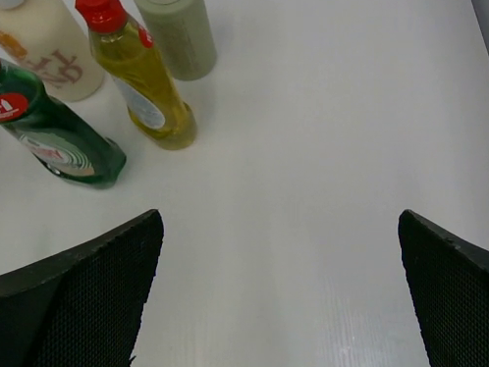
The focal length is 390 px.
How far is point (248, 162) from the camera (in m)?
0.447
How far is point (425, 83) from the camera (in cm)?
49.6
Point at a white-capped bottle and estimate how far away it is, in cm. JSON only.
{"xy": [28, 21], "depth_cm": 36.4}
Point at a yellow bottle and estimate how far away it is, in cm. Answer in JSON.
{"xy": [123, 47], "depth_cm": 30.4}
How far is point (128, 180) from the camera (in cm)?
43.4
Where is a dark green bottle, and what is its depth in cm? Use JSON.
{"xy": [11, 99], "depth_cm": 28.3}
